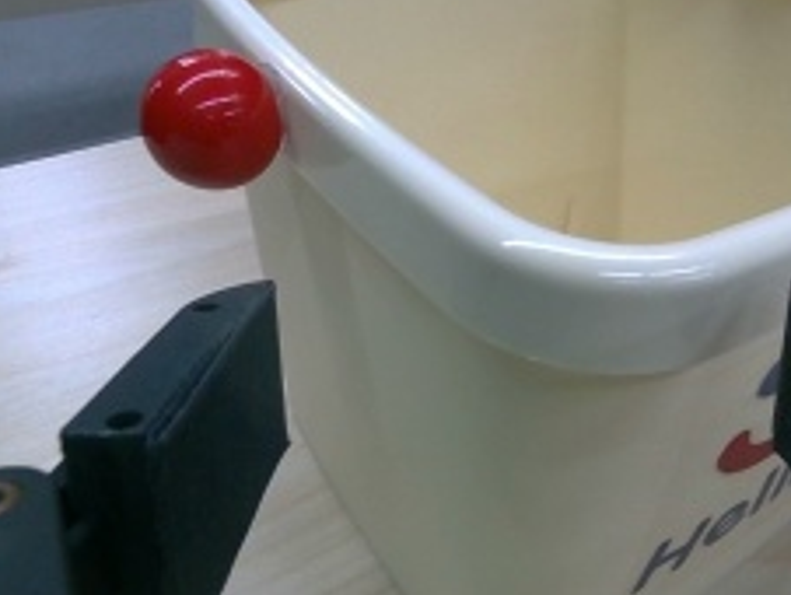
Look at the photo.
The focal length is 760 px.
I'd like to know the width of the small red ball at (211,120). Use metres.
Just about 0.024 metres.

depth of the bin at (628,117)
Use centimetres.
Approximately 27.9 centimetres.

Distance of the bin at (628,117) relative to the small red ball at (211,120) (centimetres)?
Roughly 17.8 centimetres.

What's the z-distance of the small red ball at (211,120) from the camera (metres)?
I'd estimate 0.138 metres.

